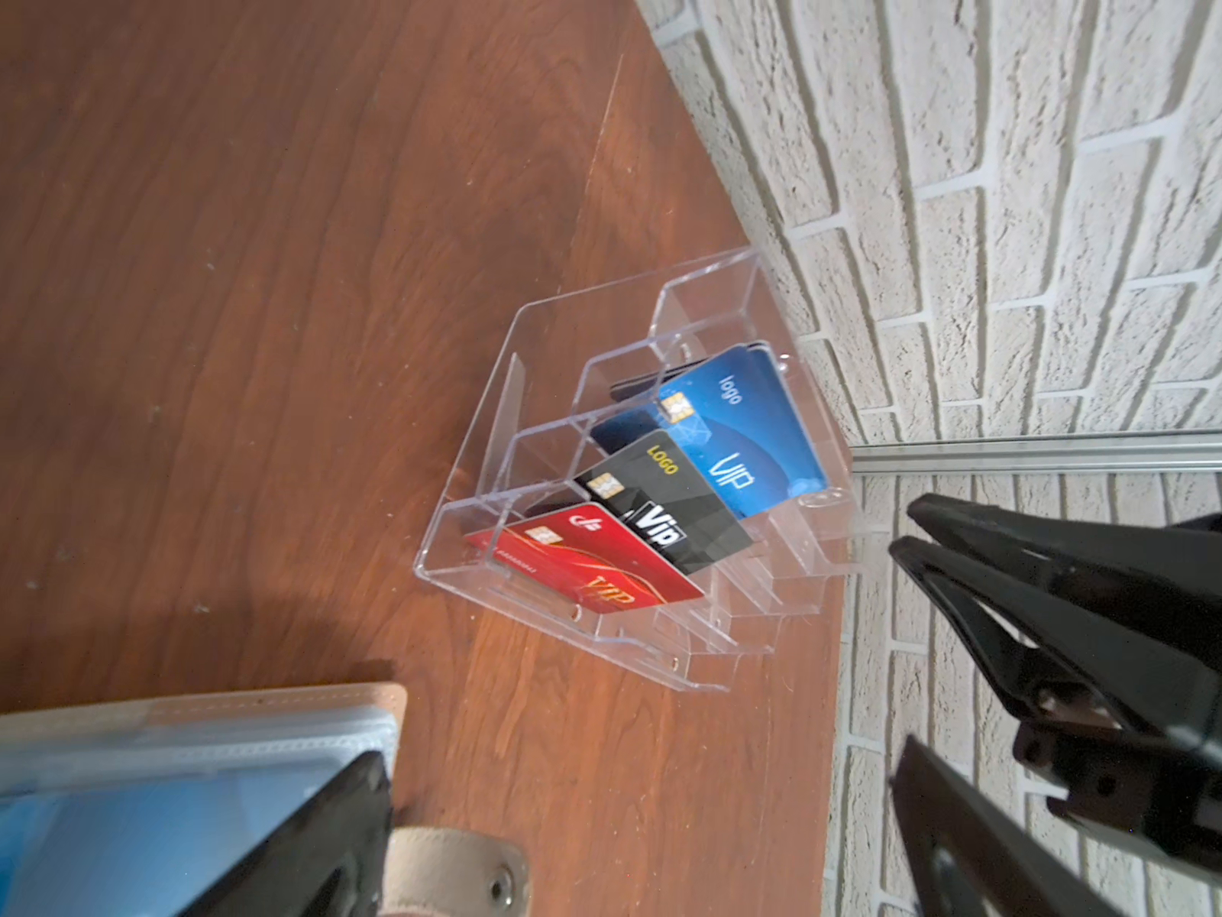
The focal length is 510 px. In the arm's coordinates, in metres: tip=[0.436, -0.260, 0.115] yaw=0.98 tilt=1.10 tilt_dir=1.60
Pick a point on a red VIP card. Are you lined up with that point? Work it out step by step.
Red VIP card: pixel (573, 549)
Going straight down, the gripper lands at: (354, 675)
Error right in the picture ≈ 0.056 m
Error up in the picture ≈ 0.031 m
Picture right, in the arm's axes = (cos(yaw), sin(yaw)) = (cos(0.98), sin(0.98)) = (0.557, 0.830)
Picture up, in the arm's axes = (-sin(yaw), cos(yaw)) = (-0.830, 0.557)
Move = error right × picture right + error up × picture up = 0.056 × (0.557, 0.830) + 0.031 × (-0.830, 0.557) = (0.005, 0.064) m
Target = tip + move = (0.436, -0.260) + (0.005, 0.064) = (0.441, -0.196) m
Length of the move = √(0.005² + 0.064²) = 0.064 m
Lined up (within 0.02 m)? 0.064 ≥ 0.02, so no
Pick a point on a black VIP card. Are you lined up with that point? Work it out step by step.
Black VIP card: pixel (650, 485)
Going straight down, the gripper lands at: (354, 675)
Error right in the picture ≈ 0.062 m
Error up in the picture ≈ 0.051 m
Picture right, in the arm's axes = (cos(yaw), sin(yaw)) = (cos(0.98), sin(0.98)) = (0.557, 0.830)
Picture up, in the arm's axes = (-sin(yaw), cos(yaw)) = (-0.830, 0.557)
Move = error right × picture right + error up × picture up = 0.062 × (0.557, 0.830) + 0.051 × (-0.830, 0.557) = (-0.008, 0.080) m
Target = tip + move = (0.436, -0.260) + (-0.008, 0.080) = (0.428, -0.180) m
Length of the move = √((-0.008)² + 0.080²) = 0.080 m
Lined up (within 0.02 m)? 0.080 ≥ 0.02, so no
